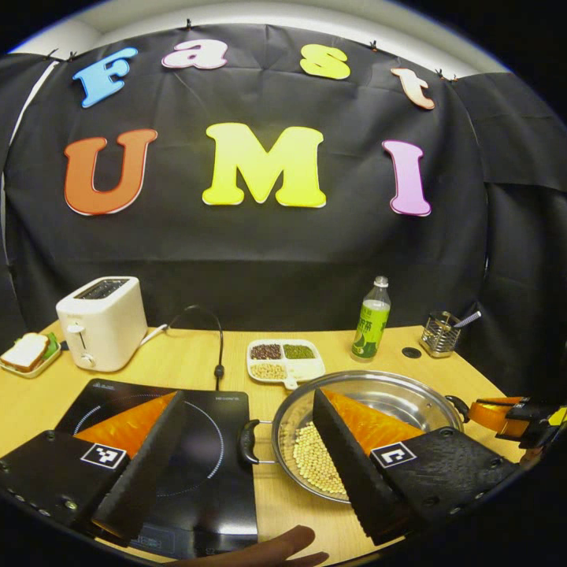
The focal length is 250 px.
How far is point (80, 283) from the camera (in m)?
0.630
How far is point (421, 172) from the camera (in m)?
0.574
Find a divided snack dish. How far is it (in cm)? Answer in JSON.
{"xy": [283, 359], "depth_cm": 45.6}
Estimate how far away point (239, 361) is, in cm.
47.7
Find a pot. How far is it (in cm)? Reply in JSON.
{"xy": [394, 394], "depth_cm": 30.4}
